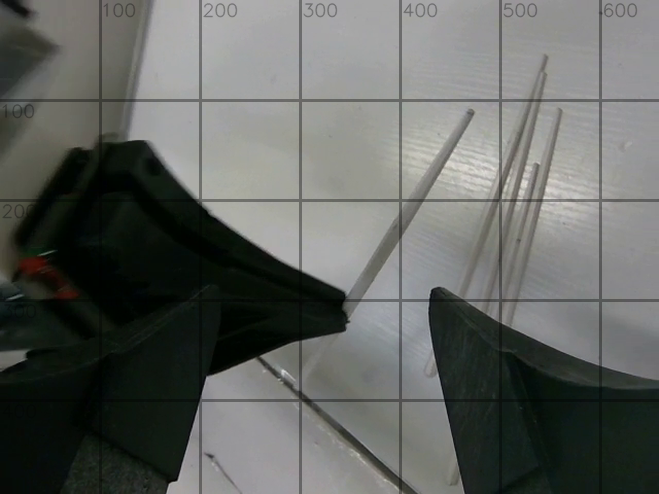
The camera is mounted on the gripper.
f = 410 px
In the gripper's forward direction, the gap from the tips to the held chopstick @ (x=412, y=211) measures 5 inches.
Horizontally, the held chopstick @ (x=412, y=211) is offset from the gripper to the right.
